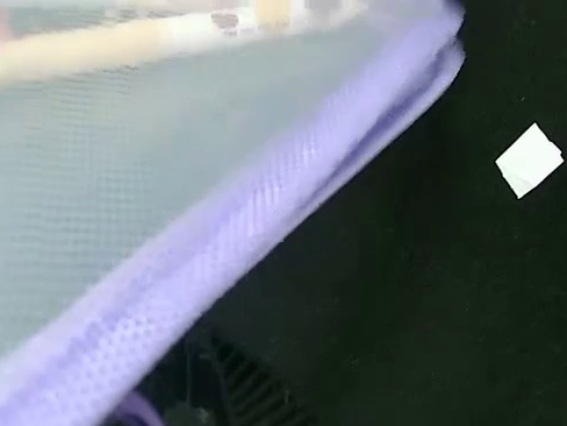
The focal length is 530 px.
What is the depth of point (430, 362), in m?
0.257
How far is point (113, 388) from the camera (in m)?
0.075
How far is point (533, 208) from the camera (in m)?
0.238
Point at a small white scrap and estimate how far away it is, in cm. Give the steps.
Position in the image: (530, 158)
Endpoints: (512, 144), (544, 180)
Span in the image = √((544 - 512)² + (180 - 144)²) = 48 px
Physical span ≈ 2.2 cm
Depth = focal length × physical span / span in the image = 530 × 2.2 / 48 = 24.3 cm
